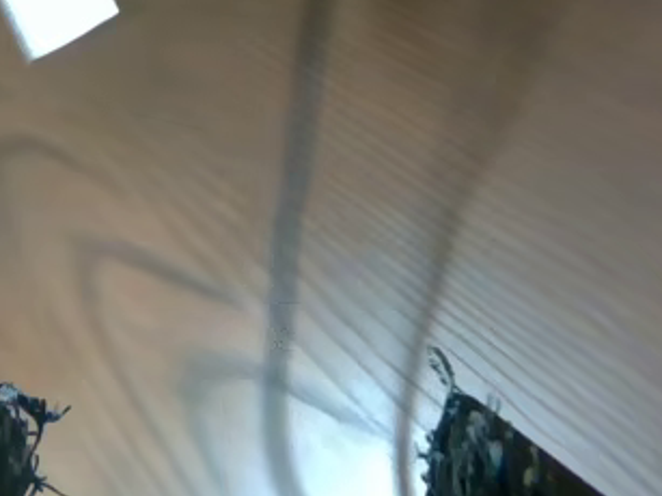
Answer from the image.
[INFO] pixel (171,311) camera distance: 12.7 in
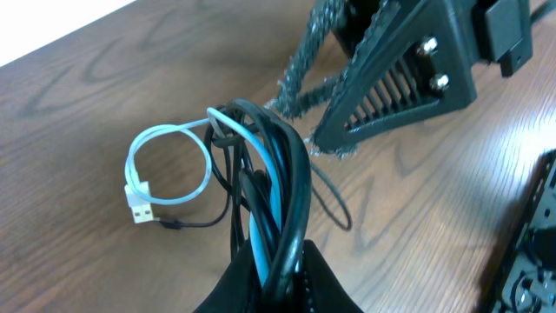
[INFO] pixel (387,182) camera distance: 16.6 in
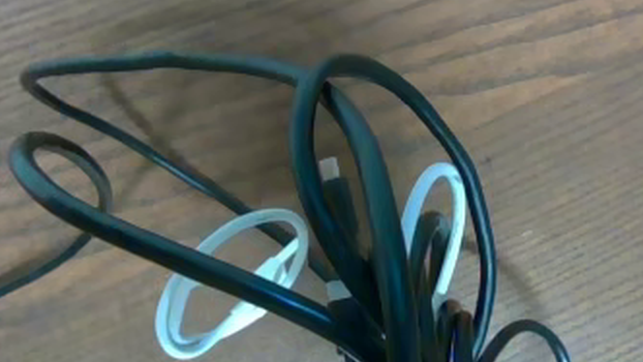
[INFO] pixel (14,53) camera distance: 11.9 in
